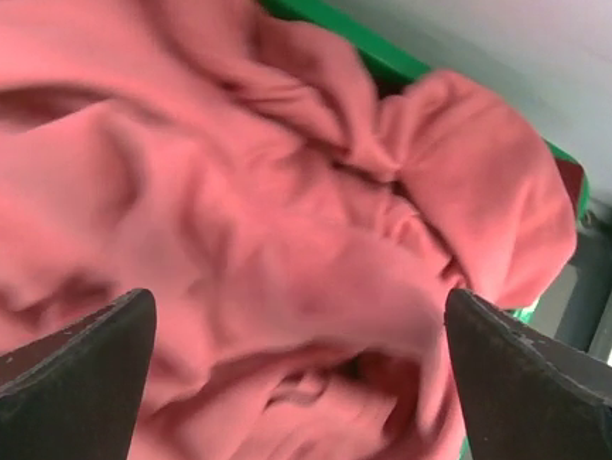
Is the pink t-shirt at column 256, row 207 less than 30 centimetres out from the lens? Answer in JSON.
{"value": true}

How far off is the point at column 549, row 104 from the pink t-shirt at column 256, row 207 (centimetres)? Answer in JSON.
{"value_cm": 18.8}

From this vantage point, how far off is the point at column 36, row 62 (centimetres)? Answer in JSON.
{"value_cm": 17.5}

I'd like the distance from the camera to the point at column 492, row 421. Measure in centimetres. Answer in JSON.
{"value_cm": 11.0}

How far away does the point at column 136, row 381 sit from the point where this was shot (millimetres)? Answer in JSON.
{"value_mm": 131}

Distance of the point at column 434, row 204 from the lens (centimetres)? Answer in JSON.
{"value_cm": 23.9}

